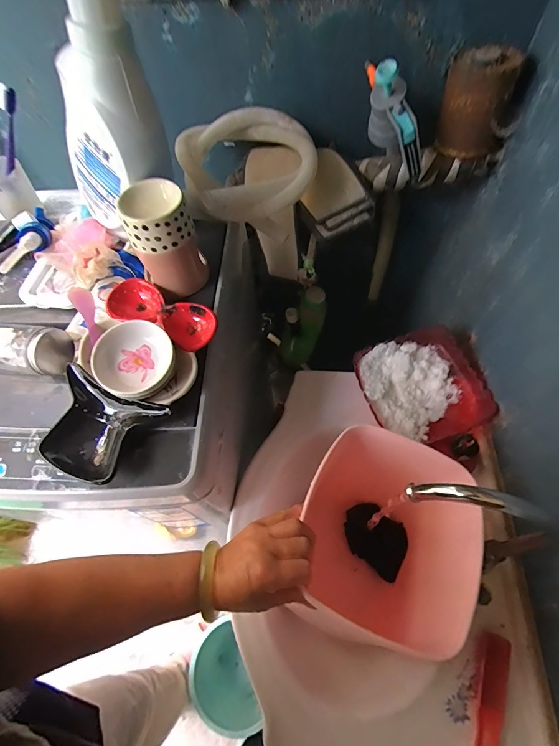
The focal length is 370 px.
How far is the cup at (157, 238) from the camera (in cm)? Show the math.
Opposite edges: (141, 180), (186, 297)
True span ≈ 16.1 cm
Apparent span = √((186 - 141)² + (297 - 180)²) = 125 px
Distance = focal length · true span / apparent span = 370 · 16.1 / 125 = 47.7 cm
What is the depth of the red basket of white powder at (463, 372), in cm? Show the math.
Opposite edges: (401, 336), (448, 439)
True span ≈ 20.1 cm
Apparent span = √((448 - 401)² + (439 - 336)²) = 113 px
Distance = focal length · true span / apparent span = 370 · 20.1 / 113 = 65.8 cm
